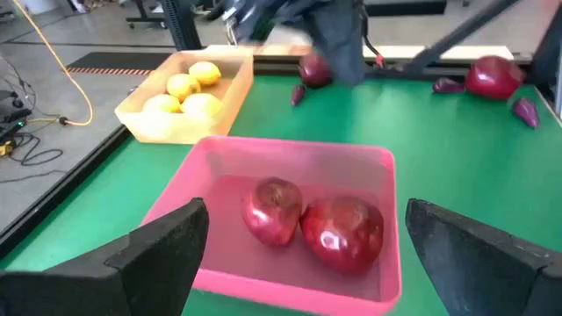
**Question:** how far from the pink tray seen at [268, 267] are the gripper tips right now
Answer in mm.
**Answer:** 230 millimetres in a straight line.

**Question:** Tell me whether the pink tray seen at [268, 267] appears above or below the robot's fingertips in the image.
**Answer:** The pink tray seen at [268, 267] appears below the robot's fingertips in the image.

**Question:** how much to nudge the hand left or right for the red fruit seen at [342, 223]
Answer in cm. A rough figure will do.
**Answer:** Around 4 centimetres to the right.

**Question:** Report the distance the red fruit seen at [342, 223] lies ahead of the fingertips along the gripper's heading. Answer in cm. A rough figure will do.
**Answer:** Around 13 centimetres to go.

